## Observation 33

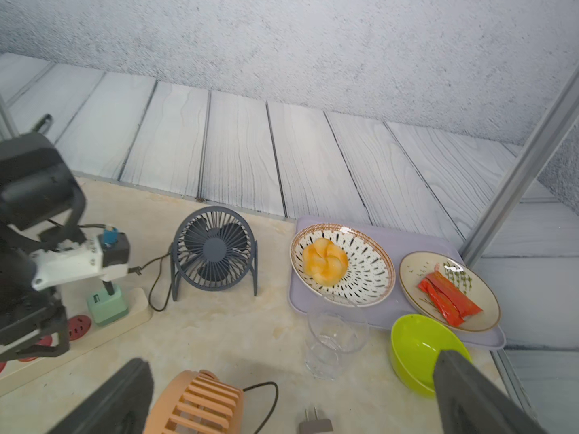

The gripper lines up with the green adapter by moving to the left.
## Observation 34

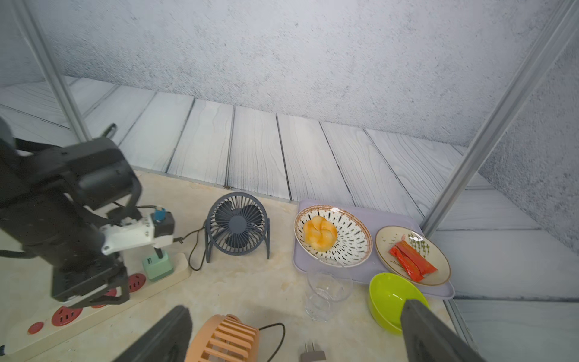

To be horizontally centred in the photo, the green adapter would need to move right.
